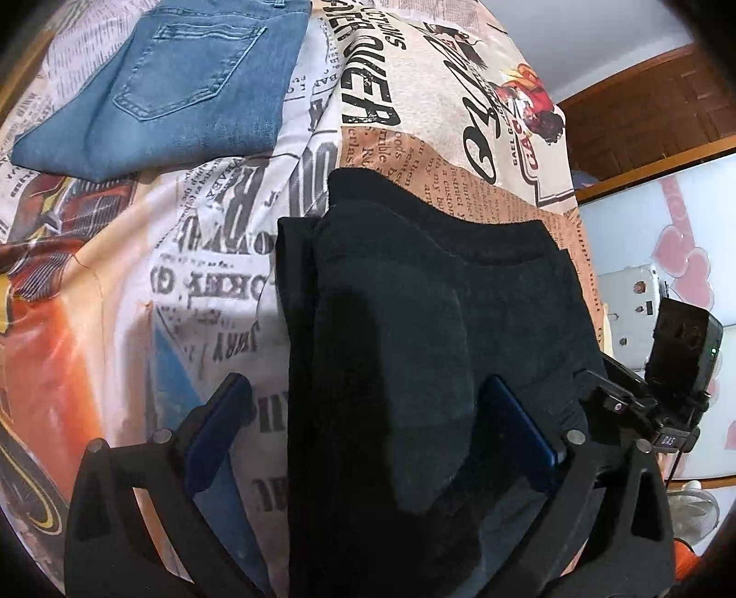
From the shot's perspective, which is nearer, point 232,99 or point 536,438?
point 536,438

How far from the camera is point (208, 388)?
0.11 meters

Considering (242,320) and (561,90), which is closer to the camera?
(242,320)

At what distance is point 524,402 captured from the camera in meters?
0.08

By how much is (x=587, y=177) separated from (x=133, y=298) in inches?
80.86

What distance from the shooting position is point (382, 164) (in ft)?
0.55

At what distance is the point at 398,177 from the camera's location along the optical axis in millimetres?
181

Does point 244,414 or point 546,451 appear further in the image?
point 244,414

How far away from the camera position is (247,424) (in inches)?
3.86

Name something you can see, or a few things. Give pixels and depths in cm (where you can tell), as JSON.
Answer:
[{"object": "newspaper-print bedspread", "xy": [207, 258], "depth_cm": 12.9}, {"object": "black pants", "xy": [414, 322]}]

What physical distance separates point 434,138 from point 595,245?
118.8 centimetres

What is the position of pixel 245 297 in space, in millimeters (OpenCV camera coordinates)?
(-61, 0, 131)

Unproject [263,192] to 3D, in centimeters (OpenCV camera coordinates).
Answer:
(-6.1, -6.0, 14.6)

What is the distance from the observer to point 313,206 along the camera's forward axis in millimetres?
145

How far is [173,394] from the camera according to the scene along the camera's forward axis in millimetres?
99

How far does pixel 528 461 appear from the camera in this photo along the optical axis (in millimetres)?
69

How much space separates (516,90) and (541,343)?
42.2cm

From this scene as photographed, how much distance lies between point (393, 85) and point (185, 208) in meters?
0.17
